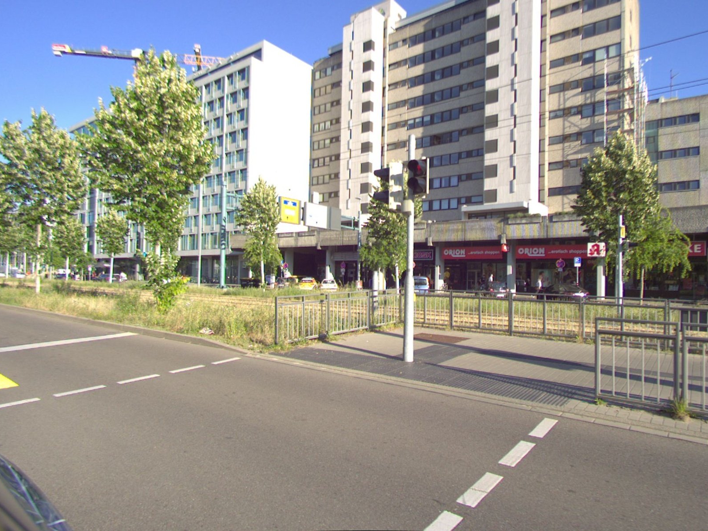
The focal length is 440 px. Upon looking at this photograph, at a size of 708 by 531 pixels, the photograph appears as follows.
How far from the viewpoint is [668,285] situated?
40.0m

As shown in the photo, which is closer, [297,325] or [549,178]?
[297,325]

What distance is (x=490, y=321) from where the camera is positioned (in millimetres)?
14046

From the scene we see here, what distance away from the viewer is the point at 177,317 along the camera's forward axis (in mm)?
11752

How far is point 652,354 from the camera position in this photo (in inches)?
297

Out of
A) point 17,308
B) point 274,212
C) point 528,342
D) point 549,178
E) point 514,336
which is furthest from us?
point 549,178

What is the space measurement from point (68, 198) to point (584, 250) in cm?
3430

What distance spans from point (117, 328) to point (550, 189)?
46.7 meters

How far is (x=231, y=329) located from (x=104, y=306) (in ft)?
27.0

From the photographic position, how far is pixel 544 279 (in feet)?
139

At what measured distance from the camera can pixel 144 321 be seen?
1184 centimetres

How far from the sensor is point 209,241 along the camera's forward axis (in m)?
67.0

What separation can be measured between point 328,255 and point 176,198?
126 feet

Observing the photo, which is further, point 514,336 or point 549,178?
point 549,178

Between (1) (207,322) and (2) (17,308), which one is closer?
(1) (207,322)

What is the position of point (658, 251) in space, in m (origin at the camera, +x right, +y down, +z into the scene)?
(18.06, -0.84, 25.52)

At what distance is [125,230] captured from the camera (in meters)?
40.9

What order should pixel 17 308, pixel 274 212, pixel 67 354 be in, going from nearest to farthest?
pixel 67 354
pixel 17 308
pixel 274 212

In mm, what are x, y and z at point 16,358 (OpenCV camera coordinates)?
(-5724, 1537, 7739)

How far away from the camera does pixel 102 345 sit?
9.06m

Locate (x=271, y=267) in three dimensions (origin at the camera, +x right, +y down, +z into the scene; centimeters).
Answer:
(-980, 22, 5279)

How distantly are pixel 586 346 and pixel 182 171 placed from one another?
1126 cm

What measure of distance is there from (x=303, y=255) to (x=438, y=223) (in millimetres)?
24028
